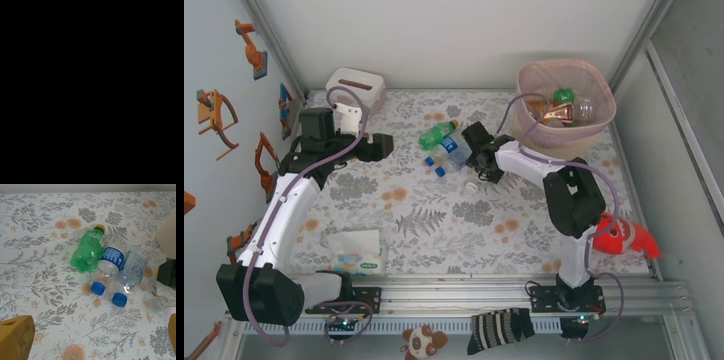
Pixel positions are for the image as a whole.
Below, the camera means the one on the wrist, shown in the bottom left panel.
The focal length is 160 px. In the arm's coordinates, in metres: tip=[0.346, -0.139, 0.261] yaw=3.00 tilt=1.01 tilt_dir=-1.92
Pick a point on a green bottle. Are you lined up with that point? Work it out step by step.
Green bottle: pixel (89, 249)
Where the gripper would land if lowered vertically: (62, 346)
Error right in the picture ~ 0.034 m
Error up in the picture ~ 0.189 m
Picture right, in the arm's axes = (cos(yaw), sin(yaw)) = (cos(3.00), sin(3.00)) = (-0.990, 0.141)
Picture up, in the arm's axes = (-sin(yaw), cos(yaw)) = (-0.141, -0.990)
Move = error right * picture right + error up * picture up = 0.034 * (-0.990, 0.141) + 0.189 * (-0.141, -0.990) = (-0.060, -0.182) m
Target = tip + move = (0.346, -0.139) + (-0.060, -0.182) = (0.286, -0.321) m
Length of the move = sqrt((-0.060)**2 + (-0.182)**2) = 0.192 m
Lined up (within 0.02 m)? 0.192 >= 0.02, so no
